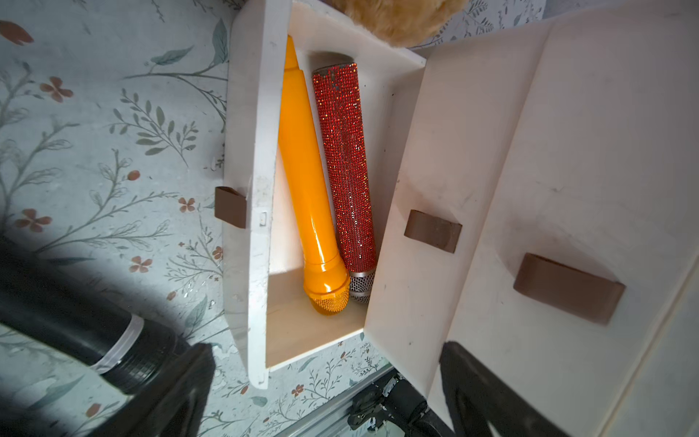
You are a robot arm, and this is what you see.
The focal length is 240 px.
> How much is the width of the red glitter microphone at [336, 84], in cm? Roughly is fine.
3
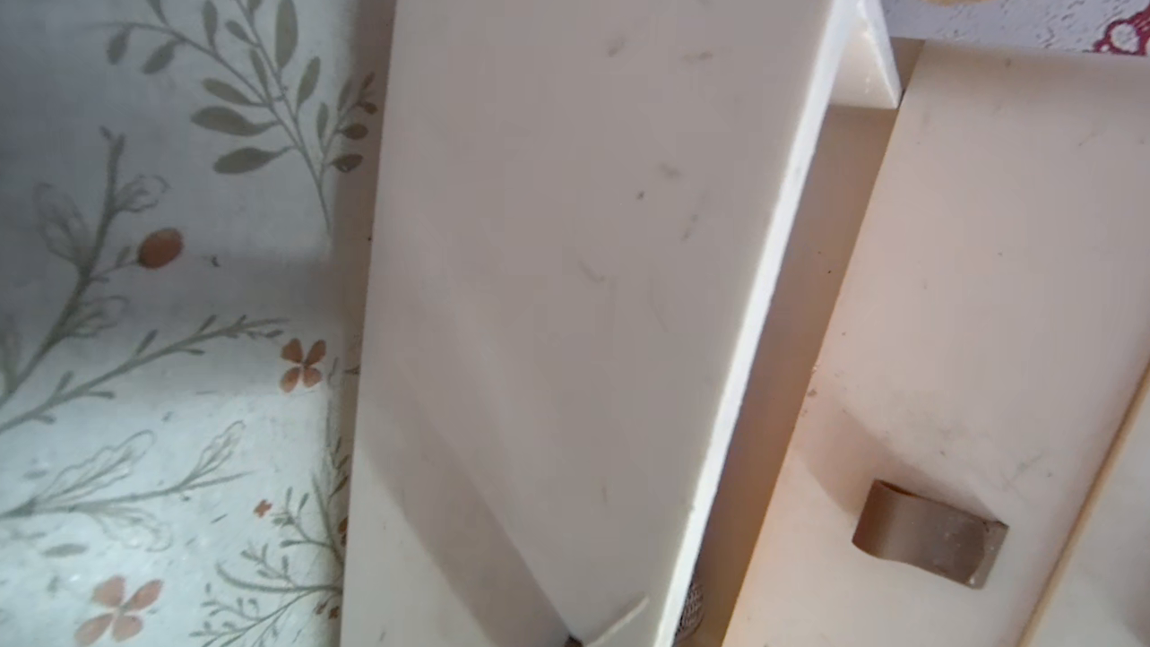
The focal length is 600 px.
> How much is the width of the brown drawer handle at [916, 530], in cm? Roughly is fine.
2
